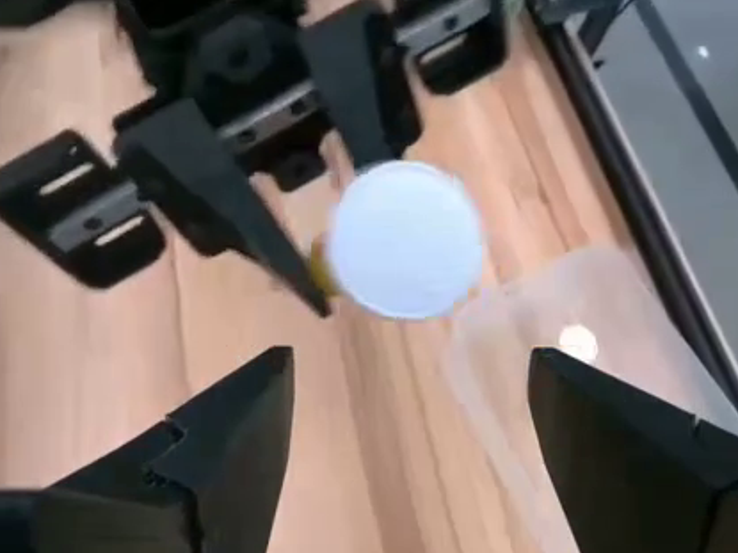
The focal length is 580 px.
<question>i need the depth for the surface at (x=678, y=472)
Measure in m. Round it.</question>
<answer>Somewhere near 0.07m.</answer>
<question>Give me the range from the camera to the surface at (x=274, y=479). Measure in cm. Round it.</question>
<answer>Roughly 9cm.</answer>
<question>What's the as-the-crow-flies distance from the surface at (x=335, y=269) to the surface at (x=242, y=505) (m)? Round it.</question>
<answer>Straight line: 0.03m.</answer>
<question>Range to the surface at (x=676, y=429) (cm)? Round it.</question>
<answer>I'd estimate 7cm.</answer>
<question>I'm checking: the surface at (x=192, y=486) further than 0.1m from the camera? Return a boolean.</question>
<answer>False</answer>
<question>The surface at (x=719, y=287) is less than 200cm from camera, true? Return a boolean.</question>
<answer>True</answer>
